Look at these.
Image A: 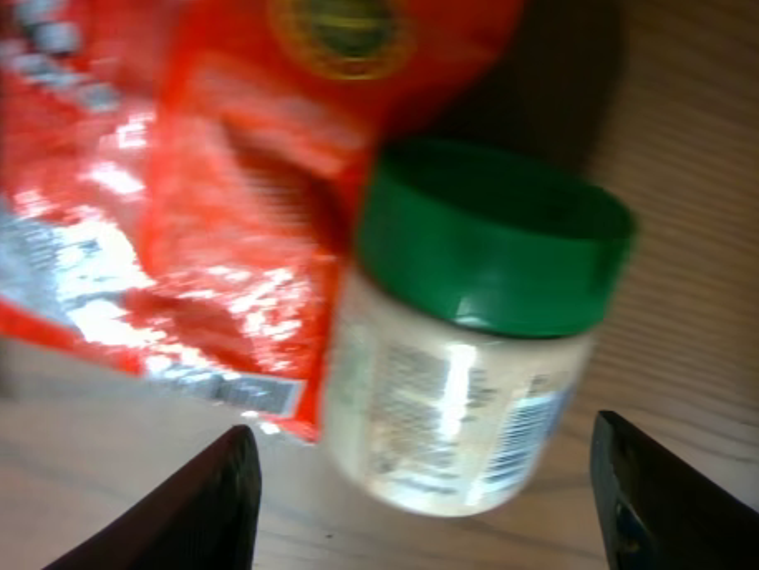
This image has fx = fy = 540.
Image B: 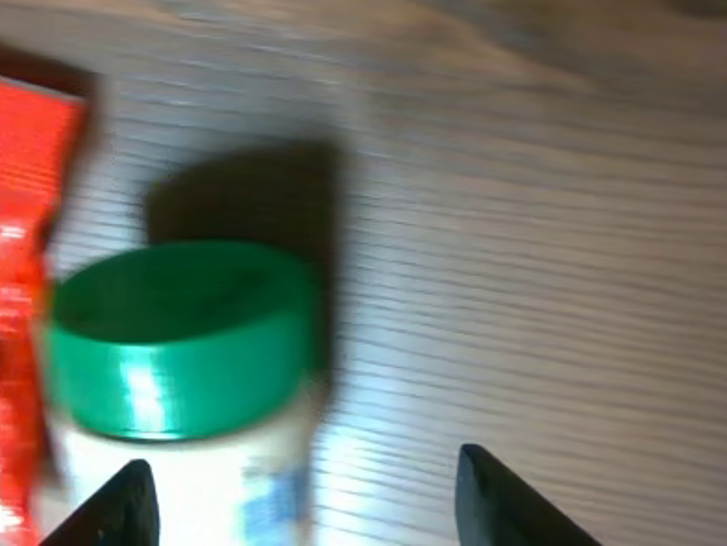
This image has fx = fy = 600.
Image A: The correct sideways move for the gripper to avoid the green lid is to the left.
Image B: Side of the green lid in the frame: left.
